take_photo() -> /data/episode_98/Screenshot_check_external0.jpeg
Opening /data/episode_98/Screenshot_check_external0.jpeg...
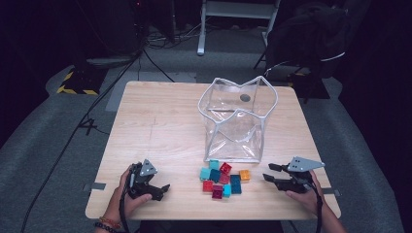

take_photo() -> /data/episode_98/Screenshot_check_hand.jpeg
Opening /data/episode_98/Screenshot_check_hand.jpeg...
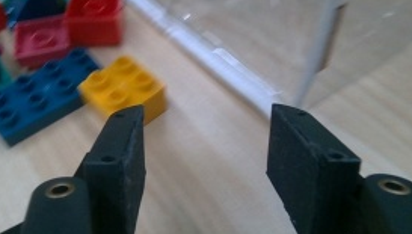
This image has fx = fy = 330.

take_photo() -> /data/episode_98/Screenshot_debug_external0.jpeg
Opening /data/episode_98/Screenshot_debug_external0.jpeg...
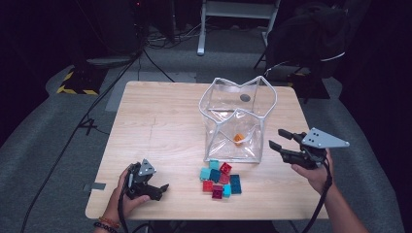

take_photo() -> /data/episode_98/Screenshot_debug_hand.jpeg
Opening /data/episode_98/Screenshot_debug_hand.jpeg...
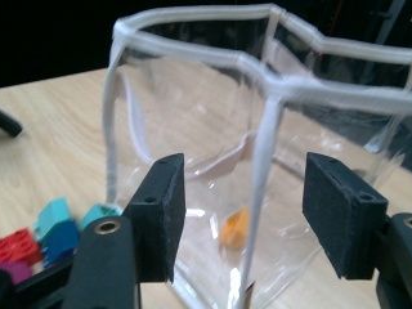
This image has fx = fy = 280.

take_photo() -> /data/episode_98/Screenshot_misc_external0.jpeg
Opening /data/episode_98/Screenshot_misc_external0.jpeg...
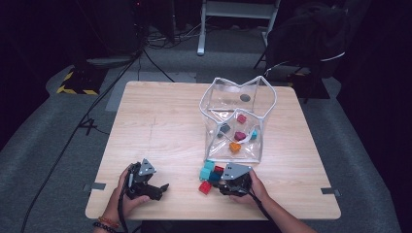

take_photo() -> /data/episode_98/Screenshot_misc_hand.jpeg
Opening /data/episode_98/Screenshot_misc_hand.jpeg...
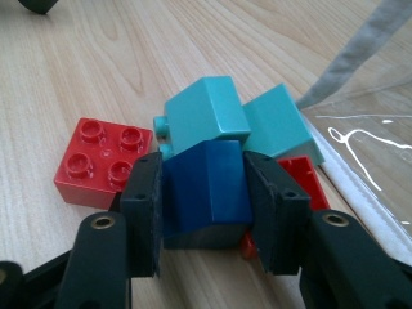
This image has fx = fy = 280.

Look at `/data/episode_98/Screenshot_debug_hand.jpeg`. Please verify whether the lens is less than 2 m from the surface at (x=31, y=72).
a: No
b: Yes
b
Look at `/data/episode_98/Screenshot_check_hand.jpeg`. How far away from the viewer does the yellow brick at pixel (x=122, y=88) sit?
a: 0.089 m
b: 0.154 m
b
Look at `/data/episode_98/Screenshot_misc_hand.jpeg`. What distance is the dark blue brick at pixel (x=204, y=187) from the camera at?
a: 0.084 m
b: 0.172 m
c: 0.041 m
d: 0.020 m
a
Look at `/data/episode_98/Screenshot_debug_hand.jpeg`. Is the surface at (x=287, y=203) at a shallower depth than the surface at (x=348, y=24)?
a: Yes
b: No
a
